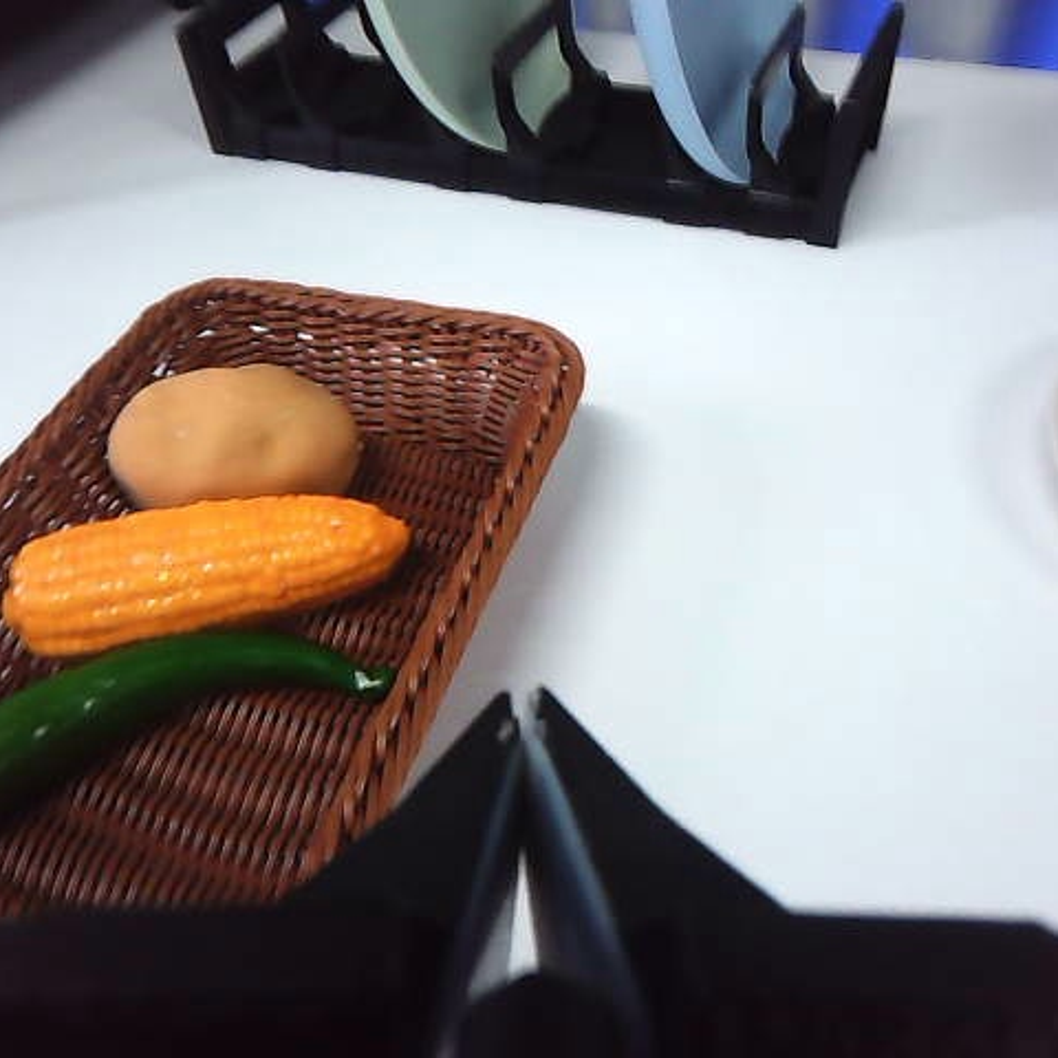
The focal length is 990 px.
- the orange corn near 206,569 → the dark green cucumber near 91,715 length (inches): 2.3
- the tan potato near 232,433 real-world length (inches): 3.5
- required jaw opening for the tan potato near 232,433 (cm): 4.8
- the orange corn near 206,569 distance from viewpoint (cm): 34.1
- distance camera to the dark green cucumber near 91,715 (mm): 322
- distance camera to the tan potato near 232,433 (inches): 14.1
